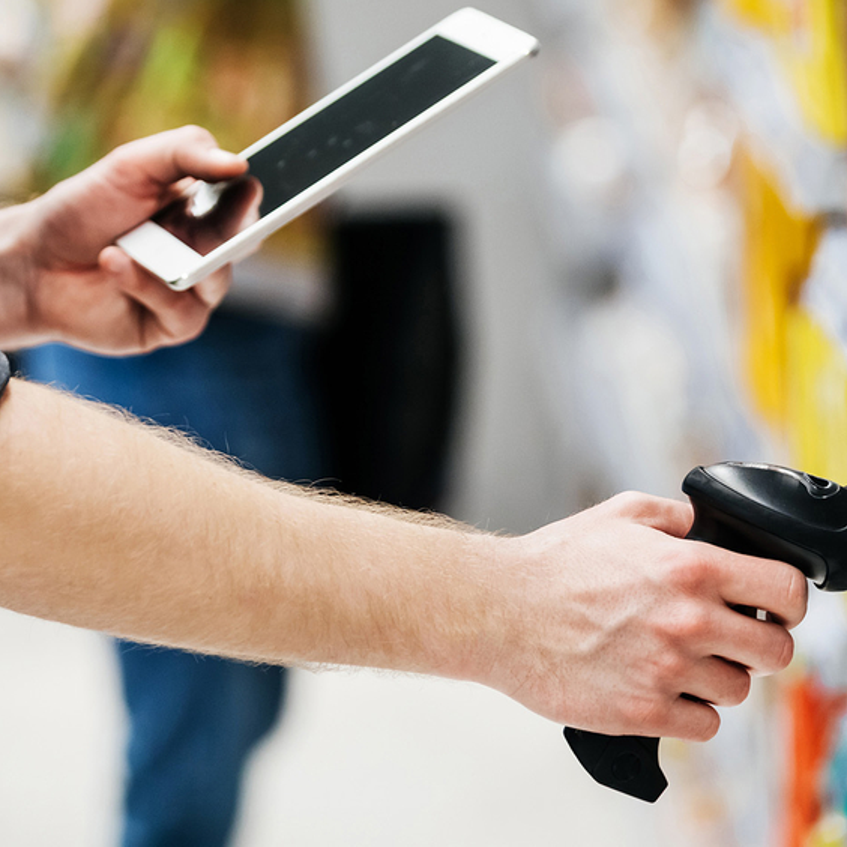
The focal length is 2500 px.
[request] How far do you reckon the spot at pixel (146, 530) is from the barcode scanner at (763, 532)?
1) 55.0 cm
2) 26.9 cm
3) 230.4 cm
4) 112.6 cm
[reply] 2
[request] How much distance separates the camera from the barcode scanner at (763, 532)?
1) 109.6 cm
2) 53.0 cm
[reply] 1
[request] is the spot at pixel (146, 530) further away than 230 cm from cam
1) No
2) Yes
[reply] 1
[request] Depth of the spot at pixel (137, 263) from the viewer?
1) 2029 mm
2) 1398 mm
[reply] 2
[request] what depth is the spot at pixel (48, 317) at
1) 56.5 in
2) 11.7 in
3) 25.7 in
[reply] 1
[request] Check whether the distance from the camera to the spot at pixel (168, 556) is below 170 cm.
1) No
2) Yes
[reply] 2
